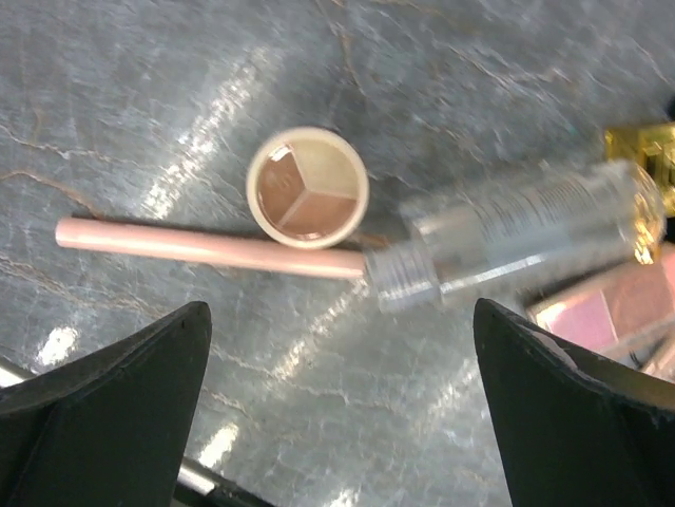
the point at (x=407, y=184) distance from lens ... 203 mm
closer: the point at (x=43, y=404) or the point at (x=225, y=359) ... the point at (x=43, y=404)
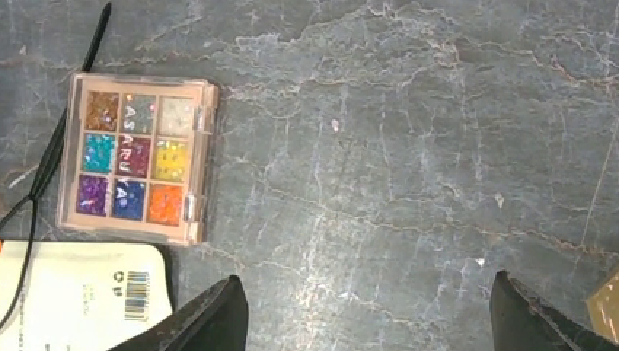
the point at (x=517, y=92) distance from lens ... 233 mm
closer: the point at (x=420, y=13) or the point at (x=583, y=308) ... the point at (x=583, y=308)
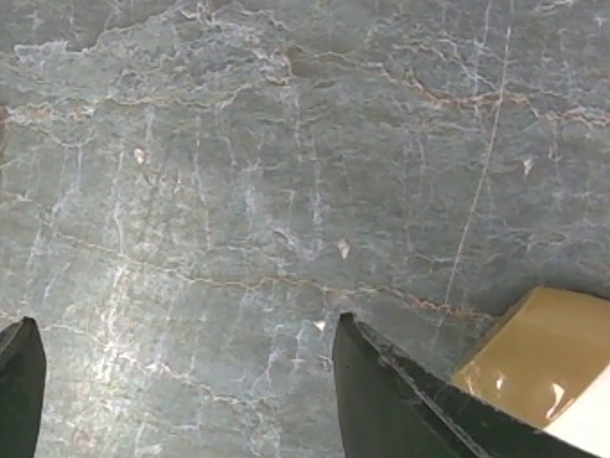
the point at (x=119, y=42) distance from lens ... 253 mm
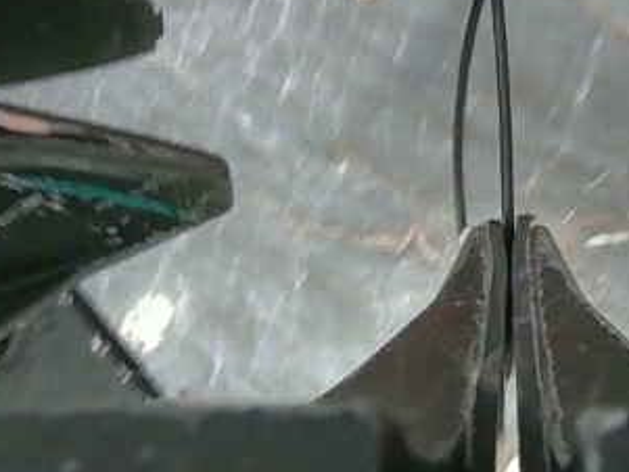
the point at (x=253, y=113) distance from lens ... 320 mm
